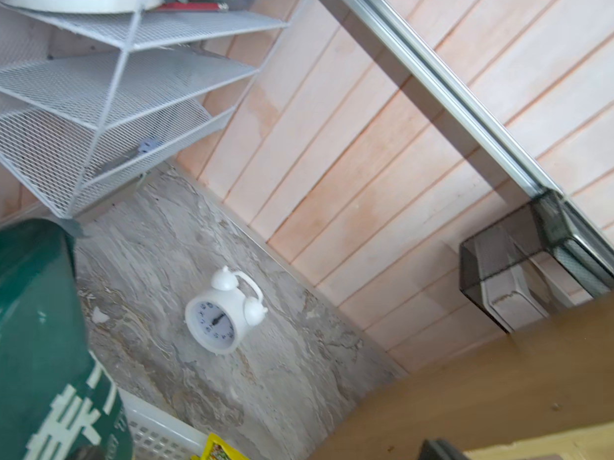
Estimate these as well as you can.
Edge to edge, how wide is the white alarm clock near (222, 314)? In centimetres, please. No need to be exact. Answer in JSON. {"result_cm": 7}
